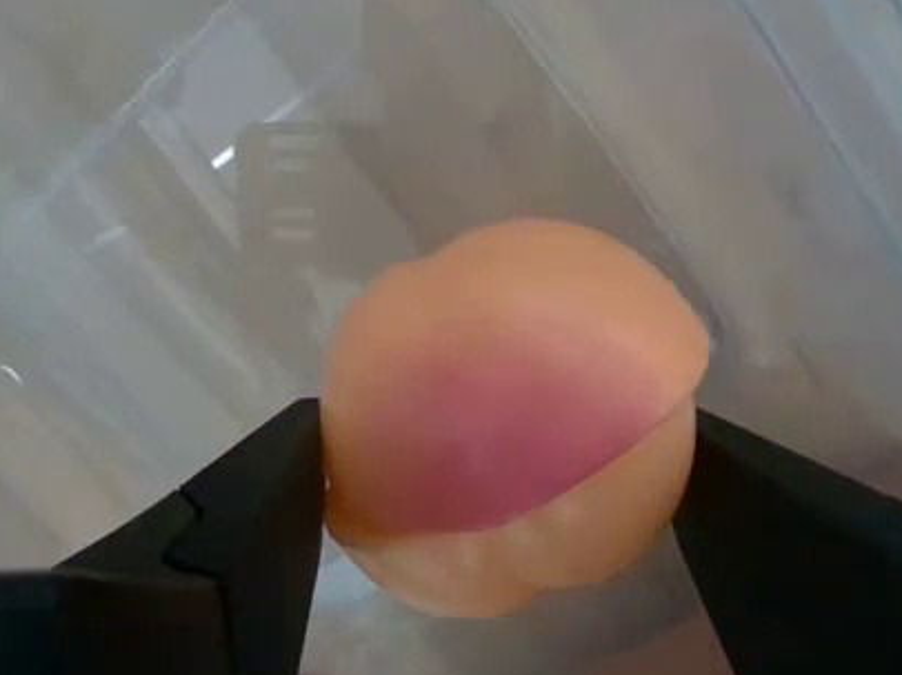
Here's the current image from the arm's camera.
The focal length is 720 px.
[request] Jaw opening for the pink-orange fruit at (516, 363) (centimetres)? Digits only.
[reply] 4.8
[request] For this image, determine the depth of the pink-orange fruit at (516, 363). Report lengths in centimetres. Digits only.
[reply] 9.1
